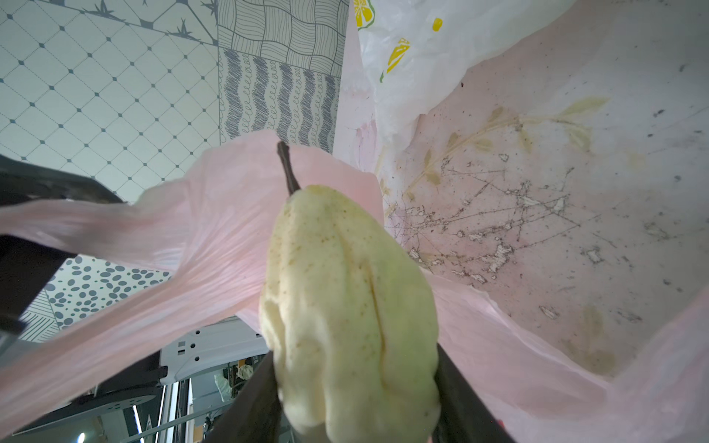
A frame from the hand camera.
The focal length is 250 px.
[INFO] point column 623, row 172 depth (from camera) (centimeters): 18.5
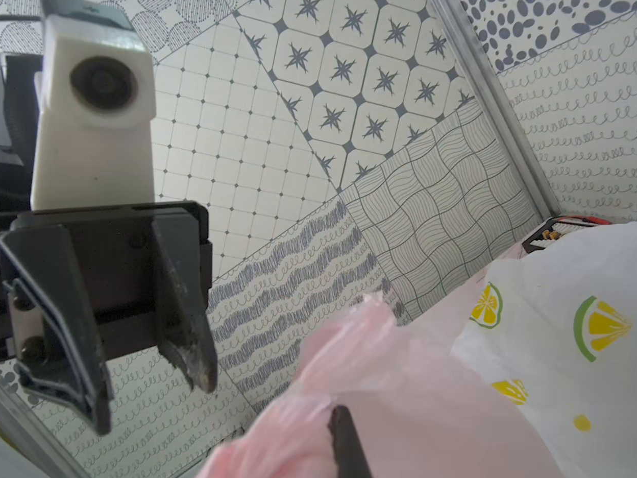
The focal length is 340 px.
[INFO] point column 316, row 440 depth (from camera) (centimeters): 8.0
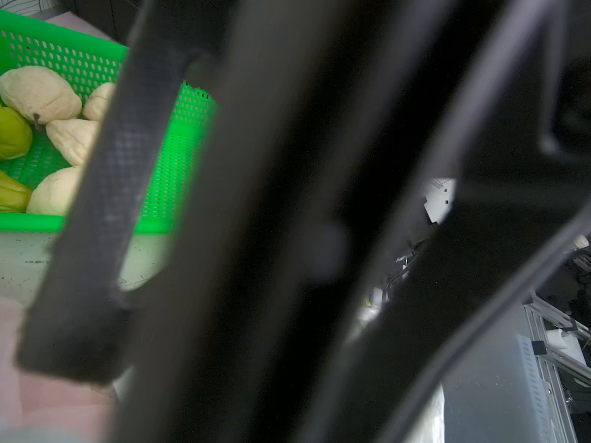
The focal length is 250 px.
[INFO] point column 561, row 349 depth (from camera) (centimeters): 65.3
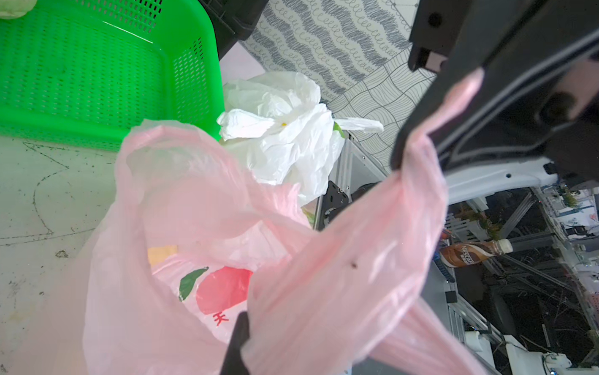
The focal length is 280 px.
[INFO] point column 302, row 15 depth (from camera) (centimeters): 61.7
